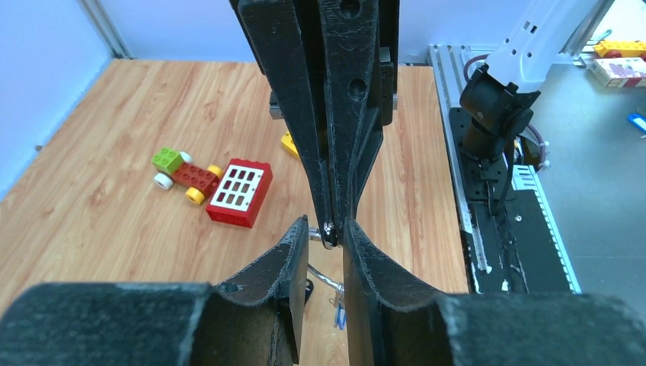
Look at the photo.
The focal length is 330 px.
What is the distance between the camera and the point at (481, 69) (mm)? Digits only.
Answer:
435
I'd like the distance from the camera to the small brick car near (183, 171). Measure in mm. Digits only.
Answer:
501
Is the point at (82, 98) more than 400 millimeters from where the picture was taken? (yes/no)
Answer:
Yes.
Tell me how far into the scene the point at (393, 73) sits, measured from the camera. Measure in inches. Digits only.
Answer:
6.8
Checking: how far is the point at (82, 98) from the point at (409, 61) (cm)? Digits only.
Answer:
69.5
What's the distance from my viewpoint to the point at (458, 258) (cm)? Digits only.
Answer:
43.8
